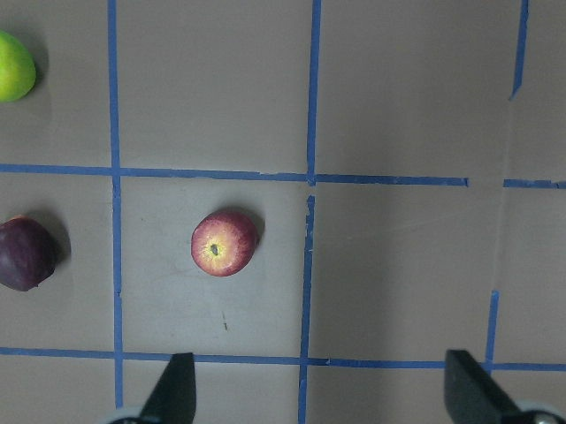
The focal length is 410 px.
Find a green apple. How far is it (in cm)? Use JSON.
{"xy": [13, 66], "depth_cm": 43.1}
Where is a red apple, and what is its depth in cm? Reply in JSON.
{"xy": [225, 243], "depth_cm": 45.1}
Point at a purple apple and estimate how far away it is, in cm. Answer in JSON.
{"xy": [26, 254], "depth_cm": 46.0}
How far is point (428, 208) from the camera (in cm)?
50.6
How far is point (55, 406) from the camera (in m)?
0.541
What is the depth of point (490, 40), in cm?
48.1
